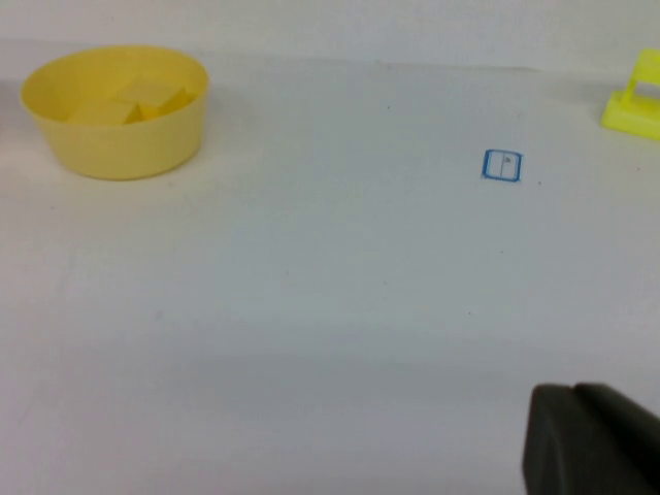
the yellow bowl located at [119, 150] est. width: 11.4 cm.
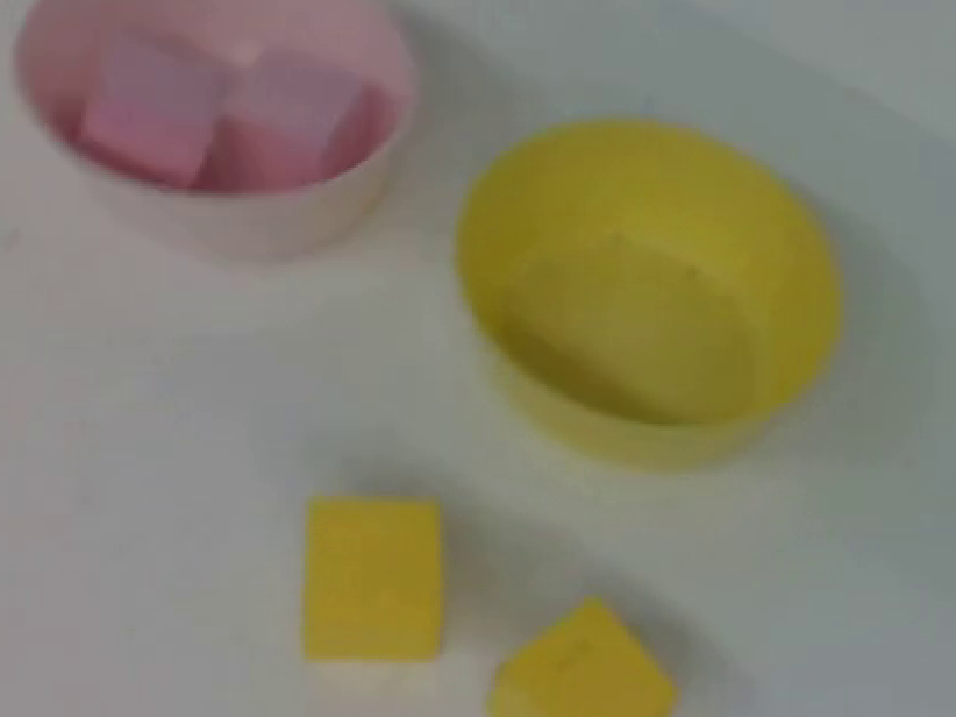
the yellow cubes located at [373, 578] est. width: 3.8 cm.
